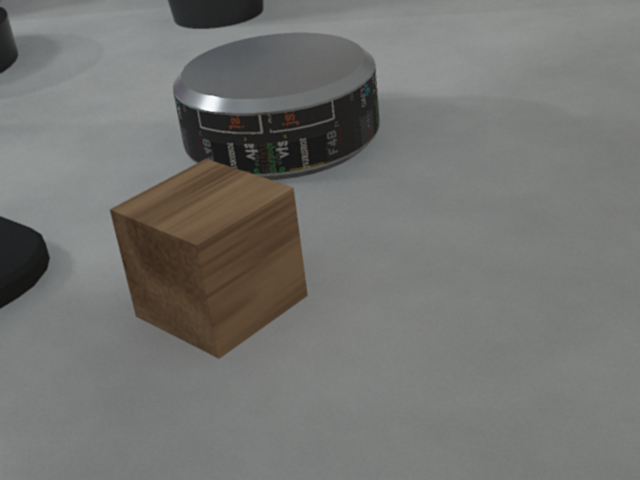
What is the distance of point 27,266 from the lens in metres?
0.319

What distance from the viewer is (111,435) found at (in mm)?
254

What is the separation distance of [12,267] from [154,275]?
0.065 metres

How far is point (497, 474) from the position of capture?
0.228 m

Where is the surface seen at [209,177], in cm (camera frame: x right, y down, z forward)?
(-3.5, -2.0, 29.4)

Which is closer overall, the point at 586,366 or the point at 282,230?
the point at 586,366

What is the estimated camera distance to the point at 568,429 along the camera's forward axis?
23.8 cm

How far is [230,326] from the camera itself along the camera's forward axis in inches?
10.96

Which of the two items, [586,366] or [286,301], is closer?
[586,366]

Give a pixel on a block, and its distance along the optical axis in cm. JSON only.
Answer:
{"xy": [211, 254], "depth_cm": 26.4}

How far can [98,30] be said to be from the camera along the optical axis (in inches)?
22.78

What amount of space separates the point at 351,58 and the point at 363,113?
0.084 feet

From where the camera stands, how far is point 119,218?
0.281 metres

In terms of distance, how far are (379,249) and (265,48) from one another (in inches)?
5.12

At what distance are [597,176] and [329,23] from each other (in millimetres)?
238

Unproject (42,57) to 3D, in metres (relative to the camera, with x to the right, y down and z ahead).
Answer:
(-0.160, -0.105, 0.544)

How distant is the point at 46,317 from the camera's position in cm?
30.7

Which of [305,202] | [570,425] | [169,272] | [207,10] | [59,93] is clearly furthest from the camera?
[207,10]
